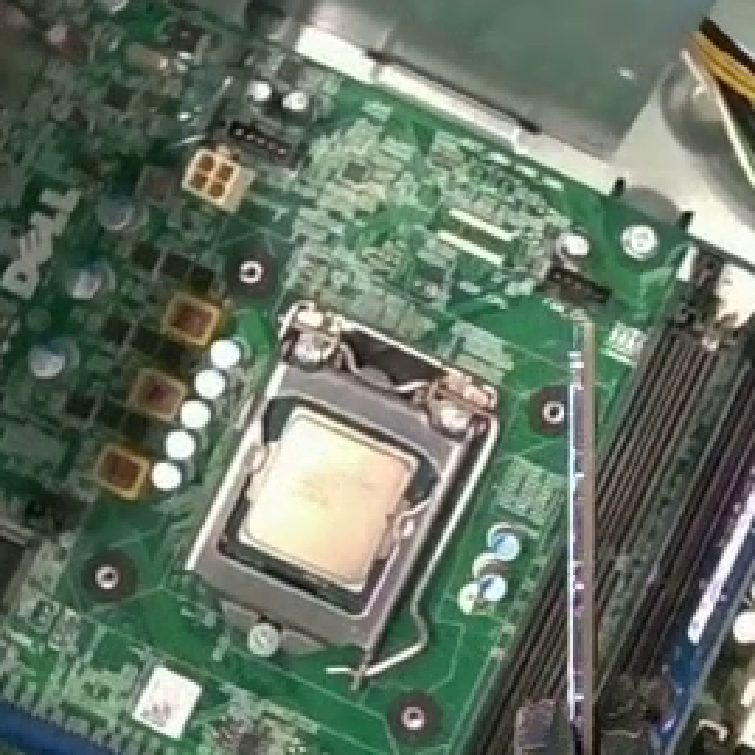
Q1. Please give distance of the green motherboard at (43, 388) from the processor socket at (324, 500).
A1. 2.7 inches

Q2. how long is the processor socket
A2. 2.8 inches

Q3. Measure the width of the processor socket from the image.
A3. 2.0 inches

